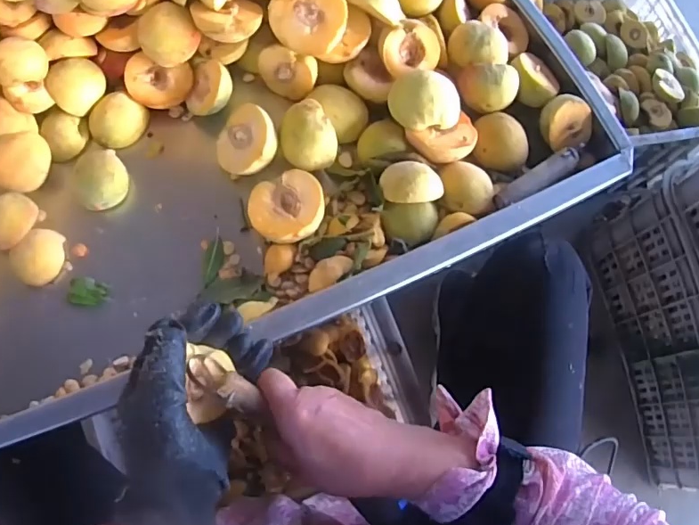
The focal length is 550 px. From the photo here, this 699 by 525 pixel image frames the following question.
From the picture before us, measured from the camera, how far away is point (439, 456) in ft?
1.047

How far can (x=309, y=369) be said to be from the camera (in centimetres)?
64.2

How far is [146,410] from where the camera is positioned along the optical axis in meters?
0.303

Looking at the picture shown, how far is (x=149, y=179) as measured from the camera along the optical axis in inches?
19.58

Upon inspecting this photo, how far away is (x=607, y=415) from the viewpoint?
945 millimetres

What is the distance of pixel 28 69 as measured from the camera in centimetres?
42.2

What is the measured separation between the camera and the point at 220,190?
19.54 inches

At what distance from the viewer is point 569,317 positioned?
455 mm

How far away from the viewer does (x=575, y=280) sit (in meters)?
0.468
